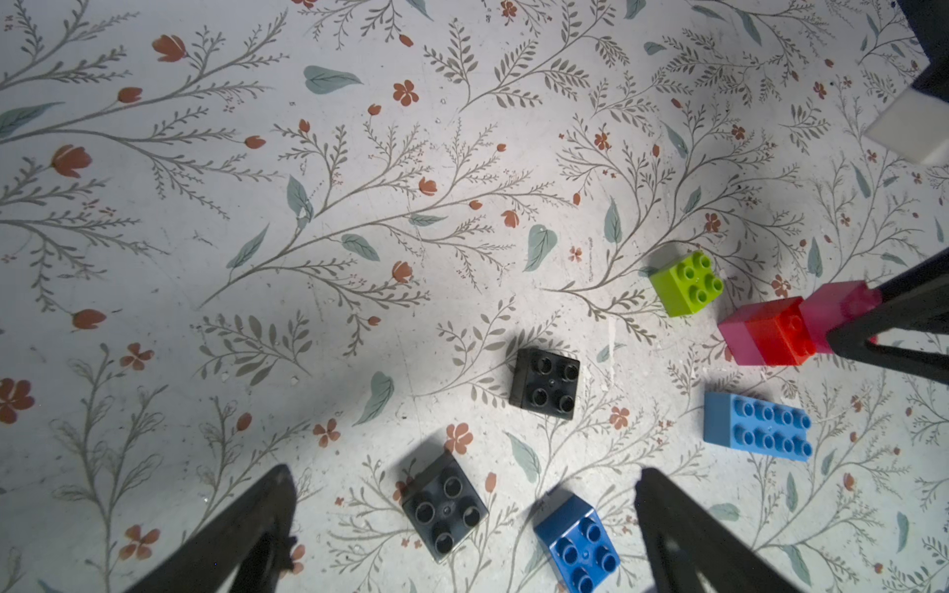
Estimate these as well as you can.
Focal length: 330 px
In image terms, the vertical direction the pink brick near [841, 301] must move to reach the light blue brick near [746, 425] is down.
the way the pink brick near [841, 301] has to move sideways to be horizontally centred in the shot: left.
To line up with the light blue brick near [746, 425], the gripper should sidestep right.
